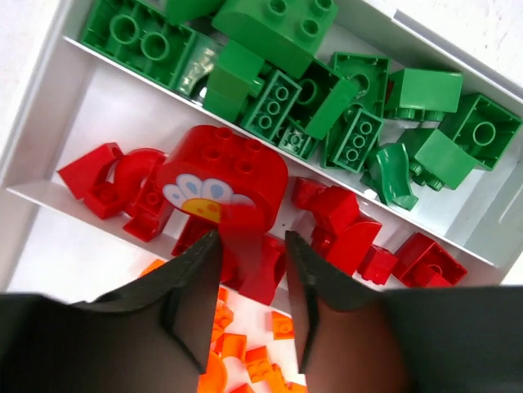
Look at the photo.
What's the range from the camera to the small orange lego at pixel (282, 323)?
0.209 meters
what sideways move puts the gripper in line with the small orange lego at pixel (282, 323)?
0.018 meters right
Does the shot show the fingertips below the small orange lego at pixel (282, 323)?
no
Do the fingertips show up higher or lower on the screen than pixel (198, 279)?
higher
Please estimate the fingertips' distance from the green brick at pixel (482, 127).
0.145 meters
